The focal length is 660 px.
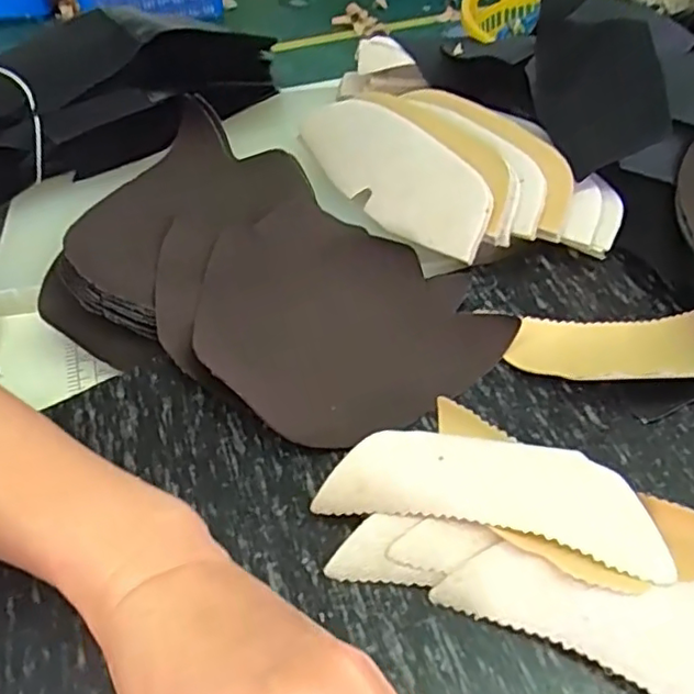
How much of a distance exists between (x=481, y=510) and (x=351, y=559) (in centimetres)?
5.5

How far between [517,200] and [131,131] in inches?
9.78

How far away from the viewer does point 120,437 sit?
31.1 centimetres

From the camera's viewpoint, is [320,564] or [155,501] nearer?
[155,501]

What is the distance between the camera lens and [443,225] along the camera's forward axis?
14.81 inches

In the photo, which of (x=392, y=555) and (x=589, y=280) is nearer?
(x=392, y=555)

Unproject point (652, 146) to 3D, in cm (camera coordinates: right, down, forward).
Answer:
(18.1, -11.9, 39.2)

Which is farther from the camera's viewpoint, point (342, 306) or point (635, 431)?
point (342, 306)

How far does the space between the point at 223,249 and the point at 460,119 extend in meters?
0.169

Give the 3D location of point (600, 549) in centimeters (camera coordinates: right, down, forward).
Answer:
(9.5, 7.6, 24.9)

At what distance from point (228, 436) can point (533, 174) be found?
0.758 ft

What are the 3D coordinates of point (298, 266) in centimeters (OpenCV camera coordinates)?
(-2.8, -4.6, 37.6)

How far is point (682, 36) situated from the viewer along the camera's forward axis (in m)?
0.407

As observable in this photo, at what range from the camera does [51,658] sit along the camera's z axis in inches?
9.64

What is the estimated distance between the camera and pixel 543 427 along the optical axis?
0.307m

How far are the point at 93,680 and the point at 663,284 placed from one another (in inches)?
13.19

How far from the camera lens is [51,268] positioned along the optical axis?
382 mm

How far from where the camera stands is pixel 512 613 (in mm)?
245

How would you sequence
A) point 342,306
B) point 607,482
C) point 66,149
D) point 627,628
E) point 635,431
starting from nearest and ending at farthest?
point 627,628 < point 607,482 < point 635,431 < point 342,306 < point 66,149

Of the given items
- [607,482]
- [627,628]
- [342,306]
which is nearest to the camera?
[627,628]

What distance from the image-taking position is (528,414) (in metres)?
0.313

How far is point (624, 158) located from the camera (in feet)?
1.268

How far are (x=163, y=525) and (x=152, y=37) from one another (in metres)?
0.317
